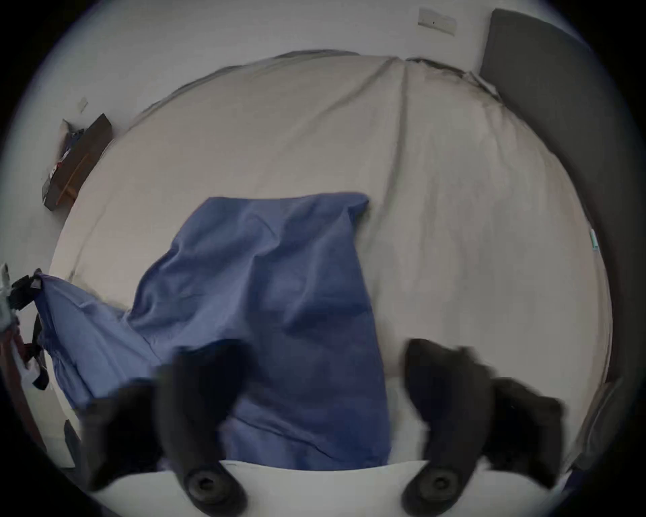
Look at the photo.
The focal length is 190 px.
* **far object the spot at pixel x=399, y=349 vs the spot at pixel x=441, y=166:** the spot at pixel x=441, y=166
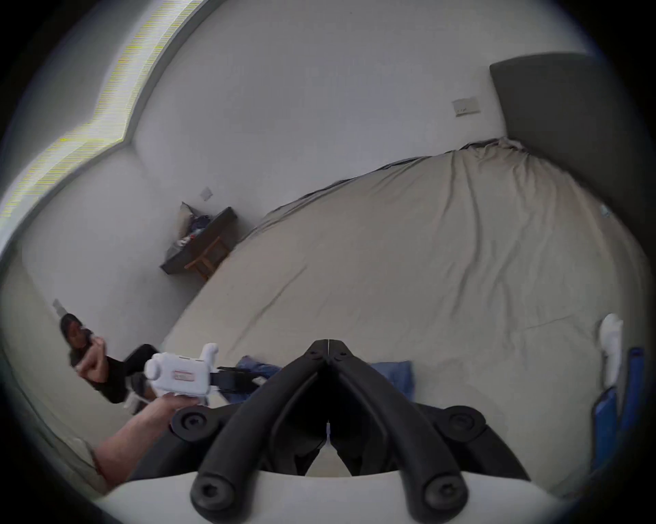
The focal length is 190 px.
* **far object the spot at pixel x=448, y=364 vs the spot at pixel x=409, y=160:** the spot at pixel x=409, y=160
